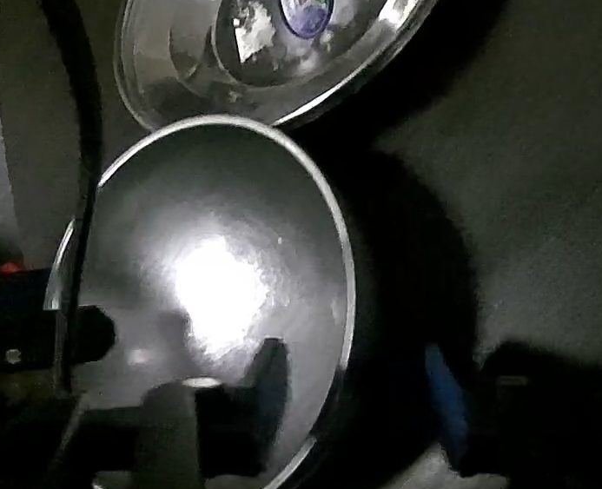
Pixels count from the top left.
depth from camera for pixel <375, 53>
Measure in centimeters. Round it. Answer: 20 cm
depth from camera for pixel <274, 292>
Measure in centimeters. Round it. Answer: 18 cm
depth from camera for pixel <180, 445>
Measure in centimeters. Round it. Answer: 8 cm
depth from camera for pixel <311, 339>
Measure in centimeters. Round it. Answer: 17 cm
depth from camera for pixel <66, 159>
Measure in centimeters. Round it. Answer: 33 cm
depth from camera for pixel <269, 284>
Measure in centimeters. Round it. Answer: 19 cm
